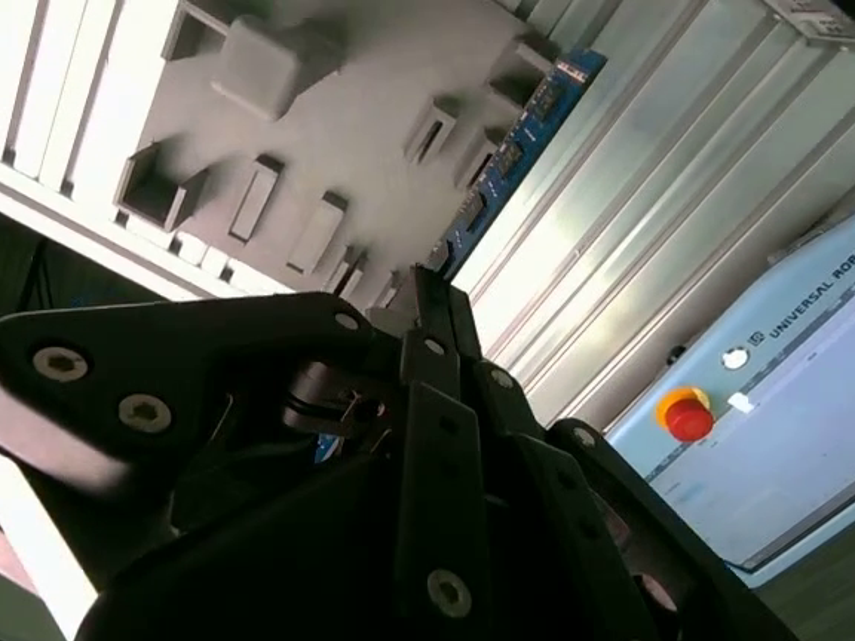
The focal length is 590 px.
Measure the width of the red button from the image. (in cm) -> 2.9 centimetres.
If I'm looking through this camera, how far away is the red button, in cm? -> 39.0 centimetres.
